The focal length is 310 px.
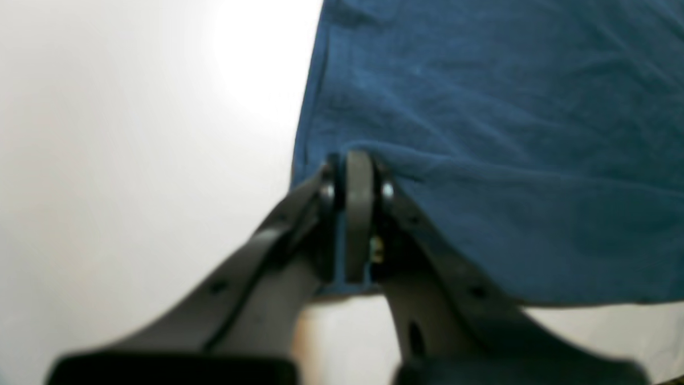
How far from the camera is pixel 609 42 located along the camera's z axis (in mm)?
258

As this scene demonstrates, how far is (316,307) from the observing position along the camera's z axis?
0.190m

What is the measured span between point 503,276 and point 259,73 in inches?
8.42

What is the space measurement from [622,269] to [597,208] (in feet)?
0.190

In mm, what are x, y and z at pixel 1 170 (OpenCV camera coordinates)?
(-166, -11, 151)

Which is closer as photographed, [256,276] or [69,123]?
[256,276]

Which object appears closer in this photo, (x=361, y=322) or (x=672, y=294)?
(x=361, y=322)

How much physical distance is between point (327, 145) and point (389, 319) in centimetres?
11.9

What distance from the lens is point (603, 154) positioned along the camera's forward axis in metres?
0.252

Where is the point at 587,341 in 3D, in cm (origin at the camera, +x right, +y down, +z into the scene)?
(19.6, 12.0, 24.1)

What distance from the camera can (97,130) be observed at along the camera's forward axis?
0.529 feet

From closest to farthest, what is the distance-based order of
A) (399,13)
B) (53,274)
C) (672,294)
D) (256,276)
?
(256,276)
(53,274)
(399,13)
(672,294)

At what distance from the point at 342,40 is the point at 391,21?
38 millimetres

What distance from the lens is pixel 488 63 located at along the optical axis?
0.732 ft

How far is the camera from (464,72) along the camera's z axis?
0.714ft

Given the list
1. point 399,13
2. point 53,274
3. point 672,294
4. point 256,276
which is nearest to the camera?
point 256,276

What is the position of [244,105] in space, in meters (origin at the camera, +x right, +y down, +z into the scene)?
(-0.056, -0.050, 0.180)

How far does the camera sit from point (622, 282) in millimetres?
252

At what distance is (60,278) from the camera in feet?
0.513

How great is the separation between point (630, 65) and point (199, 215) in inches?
14.50

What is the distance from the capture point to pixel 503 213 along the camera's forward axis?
8.83 inches

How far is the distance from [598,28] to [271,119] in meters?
0.285
